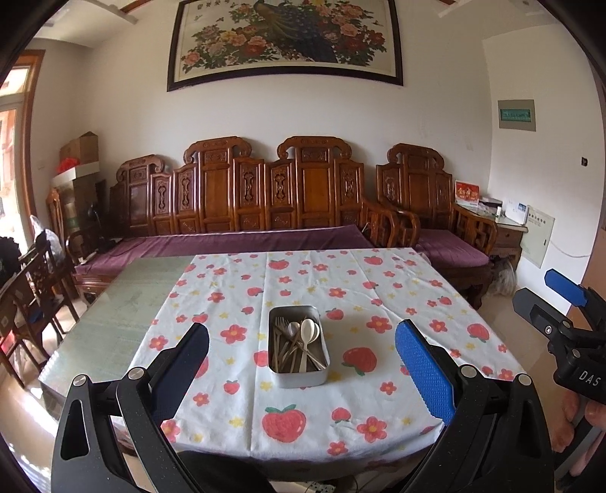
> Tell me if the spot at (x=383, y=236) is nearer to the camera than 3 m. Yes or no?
yes
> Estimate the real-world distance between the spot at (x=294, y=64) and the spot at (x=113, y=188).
1.76 m
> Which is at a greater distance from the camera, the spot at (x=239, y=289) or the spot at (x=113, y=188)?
the spot at (x=113, y=188)
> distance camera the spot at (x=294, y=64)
1.23 m
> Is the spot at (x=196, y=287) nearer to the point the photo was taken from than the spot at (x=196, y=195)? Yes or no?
yes
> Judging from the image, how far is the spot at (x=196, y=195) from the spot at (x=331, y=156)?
1.01 m
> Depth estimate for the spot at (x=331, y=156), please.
1.51 m
